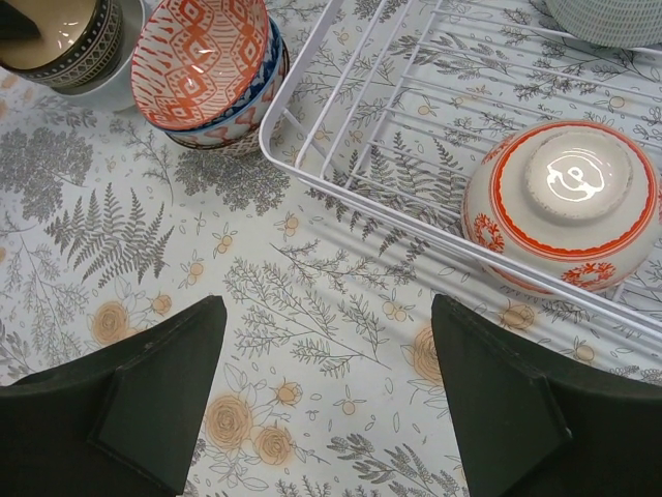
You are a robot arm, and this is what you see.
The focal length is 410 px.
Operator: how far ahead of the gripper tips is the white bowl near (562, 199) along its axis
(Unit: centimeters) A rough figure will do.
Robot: Estimated 7 centimeters.
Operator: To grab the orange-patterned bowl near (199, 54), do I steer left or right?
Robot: From what I can see, left.
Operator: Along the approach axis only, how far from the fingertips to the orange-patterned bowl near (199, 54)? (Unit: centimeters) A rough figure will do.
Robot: About 25 centimeters, forward only.
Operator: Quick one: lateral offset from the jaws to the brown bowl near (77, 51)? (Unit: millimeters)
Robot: Looks like 199 millimeters left.
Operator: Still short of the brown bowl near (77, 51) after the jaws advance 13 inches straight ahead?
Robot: no
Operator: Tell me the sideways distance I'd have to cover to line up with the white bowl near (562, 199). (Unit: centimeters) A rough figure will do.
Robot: Roughly 12 centimeters right.
